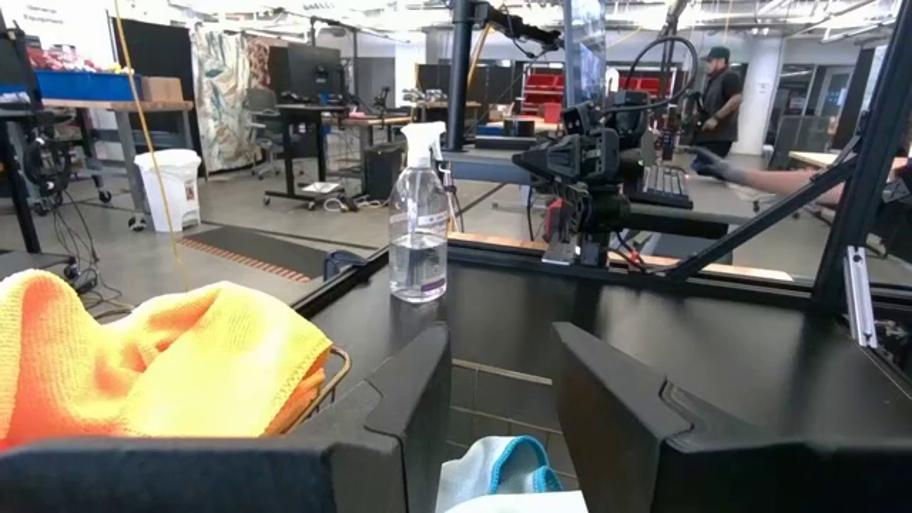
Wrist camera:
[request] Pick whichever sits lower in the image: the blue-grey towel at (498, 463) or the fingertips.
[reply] the blue-grey towel at (498, 463)
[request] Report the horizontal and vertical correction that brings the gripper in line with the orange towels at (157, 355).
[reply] left 16.3 centimeters, down 6.8 centimeters
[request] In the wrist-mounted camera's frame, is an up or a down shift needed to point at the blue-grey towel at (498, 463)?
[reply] down
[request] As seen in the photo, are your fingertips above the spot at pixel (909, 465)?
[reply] yes
